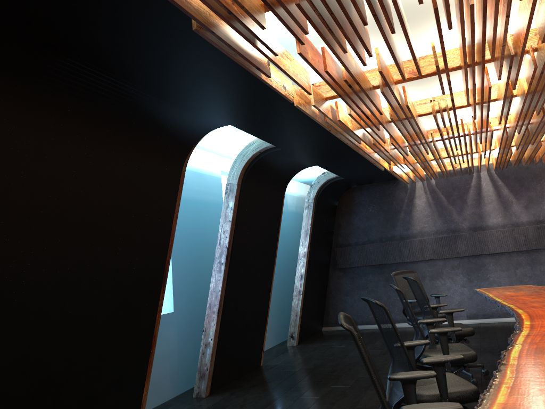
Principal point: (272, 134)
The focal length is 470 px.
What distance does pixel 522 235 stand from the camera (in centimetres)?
922

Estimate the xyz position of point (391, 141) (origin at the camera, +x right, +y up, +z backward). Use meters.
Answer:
(1.58, -0.09, -6.15)

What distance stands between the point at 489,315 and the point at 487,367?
3594 mm

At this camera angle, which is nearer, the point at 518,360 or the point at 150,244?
the point at 518,360

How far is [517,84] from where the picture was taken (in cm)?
525

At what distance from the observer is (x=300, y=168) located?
7.69 meters

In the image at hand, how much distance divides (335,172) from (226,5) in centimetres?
636

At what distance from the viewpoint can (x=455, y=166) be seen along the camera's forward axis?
9.99 metres

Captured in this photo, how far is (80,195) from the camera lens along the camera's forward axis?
3.88m

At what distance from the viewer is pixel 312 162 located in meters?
7.45

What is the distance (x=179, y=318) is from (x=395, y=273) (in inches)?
135

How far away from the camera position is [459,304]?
9.43 metres

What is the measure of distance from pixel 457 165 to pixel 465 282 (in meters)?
2.39

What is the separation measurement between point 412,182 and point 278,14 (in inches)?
330

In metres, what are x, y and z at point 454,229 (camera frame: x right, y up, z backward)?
(3.81, -1.99, -9.74)

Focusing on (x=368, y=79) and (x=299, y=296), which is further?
(x=299, y=296)

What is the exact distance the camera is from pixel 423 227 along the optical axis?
9998 millimetres

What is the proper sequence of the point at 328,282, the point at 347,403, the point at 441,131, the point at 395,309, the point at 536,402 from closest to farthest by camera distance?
the point at 536,402, the point at 347,403, the point at 441,131, the point at 395,309, the point at 328,282

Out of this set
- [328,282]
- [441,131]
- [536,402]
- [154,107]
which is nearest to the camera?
[536,402]

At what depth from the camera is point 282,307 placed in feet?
32.3

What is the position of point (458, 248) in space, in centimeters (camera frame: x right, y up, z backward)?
(384, -236, -962)

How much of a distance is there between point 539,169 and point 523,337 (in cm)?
681

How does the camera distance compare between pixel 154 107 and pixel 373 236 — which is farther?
pixel 373 236
